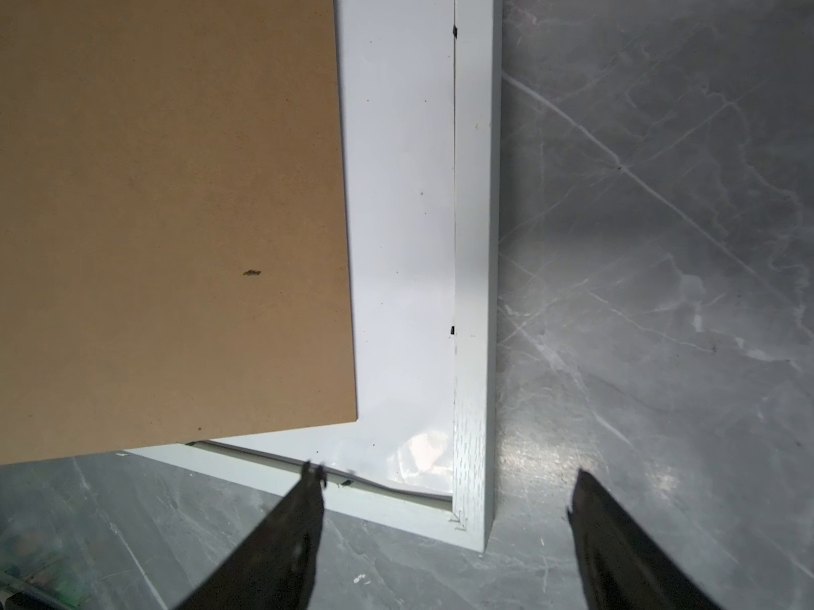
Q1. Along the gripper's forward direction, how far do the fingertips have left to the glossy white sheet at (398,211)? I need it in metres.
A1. approx. 0.135 m

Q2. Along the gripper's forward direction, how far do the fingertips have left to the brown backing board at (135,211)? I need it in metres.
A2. approx. 0.118 m

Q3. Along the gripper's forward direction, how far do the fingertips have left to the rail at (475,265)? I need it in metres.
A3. approx. 0.105 m

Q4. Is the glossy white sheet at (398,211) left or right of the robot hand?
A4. left

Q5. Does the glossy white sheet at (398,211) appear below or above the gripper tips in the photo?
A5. above

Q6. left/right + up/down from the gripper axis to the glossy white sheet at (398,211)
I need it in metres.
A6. left 0.024 m / up 0.039 m

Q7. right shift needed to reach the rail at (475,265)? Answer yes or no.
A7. yes

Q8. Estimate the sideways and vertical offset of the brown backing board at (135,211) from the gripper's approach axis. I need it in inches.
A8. left 6.3 in / up 1.7 in

